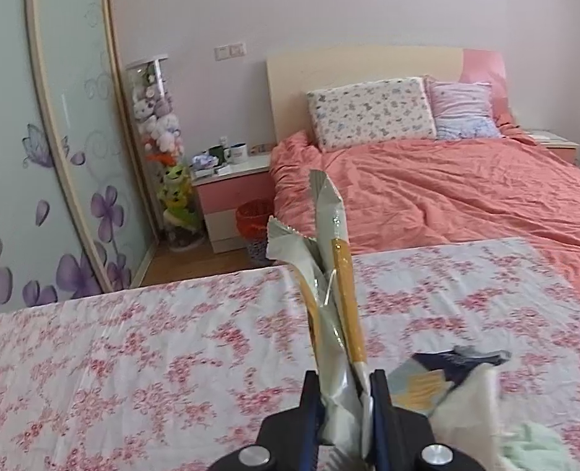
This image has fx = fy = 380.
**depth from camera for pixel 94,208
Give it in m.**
1.68 m

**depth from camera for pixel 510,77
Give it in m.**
2.18 m

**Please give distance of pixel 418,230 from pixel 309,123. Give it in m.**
1.32 m

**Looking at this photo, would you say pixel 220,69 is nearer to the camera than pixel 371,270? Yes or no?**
No

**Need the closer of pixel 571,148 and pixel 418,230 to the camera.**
Pixel 418,230

